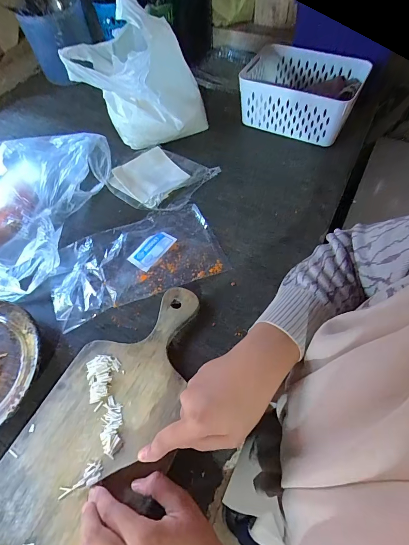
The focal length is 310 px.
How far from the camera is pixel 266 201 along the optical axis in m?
0.520

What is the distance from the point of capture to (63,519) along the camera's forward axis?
29.0 centimetres

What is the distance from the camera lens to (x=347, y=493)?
21.1 cm

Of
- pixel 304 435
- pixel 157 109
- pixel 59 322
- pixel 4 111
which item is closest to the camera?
pixel 304 435

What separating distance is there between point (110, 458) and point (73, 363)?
0.115 metres

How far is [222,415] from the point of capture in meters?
0.269

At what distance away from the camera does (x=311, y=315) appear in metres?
0.321

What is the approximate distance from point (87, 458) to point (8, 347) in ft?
0.581

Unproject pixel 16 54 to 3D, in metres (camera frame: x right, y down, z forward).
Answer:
(-0.459, -0.531, 0.749)

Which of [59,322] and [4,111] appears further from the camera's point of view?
[4,111]

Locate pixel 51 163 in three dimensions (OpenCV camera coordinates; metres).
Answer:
(-0.236, -0.168, 0.475)

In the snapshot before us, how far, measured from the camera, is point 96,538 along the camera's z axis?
0.819ft

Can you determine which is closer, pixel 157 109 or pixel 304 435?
pixel 304 435

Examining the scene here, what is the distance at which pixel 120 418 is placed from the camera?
13.24 inches

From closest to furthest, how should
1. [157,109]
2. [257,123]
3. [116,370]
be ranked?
[116,370]
[157,109]
[257,123]

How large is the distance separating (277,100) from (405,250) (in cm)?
40.1

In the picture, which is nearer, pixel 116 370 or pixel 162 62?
pixel 116 370

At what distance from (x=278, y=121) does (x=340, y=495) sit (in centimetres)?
58.9

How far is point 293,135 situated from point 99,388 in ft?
1.823

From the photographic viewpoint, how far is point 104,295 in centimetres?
41.8

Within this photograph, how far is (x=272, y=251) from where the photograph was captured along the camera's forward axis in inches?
18.24

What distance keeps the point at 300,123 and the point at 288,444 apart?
0.532m

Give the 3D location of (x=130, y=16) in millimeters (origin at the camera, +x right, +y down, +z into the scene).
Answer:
(-114, -393, 471)
